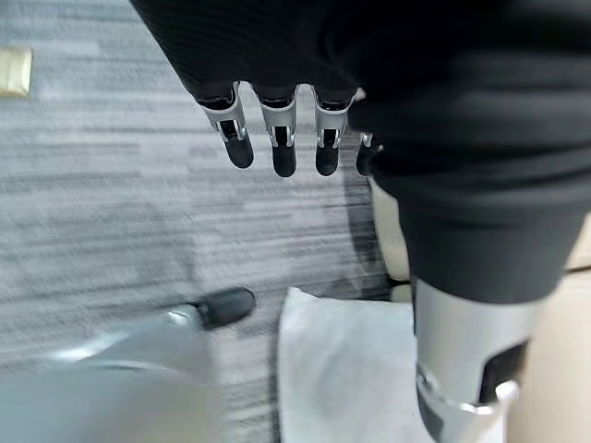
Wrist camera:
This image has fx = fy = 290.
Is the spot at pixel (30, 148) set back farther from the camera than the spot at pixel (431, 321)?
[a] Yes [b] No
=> [a]
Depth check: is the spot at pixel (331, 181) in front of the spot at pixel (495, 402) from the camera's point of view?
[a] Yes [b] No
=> [b]
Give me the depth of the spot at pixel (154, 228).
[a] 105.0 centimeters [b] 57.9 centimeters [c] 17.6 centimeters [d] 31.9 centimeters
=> [b]
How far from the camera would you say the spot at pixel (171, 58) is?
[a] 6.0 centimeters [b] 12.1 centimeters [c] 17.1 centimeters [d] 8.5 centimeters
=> [d]
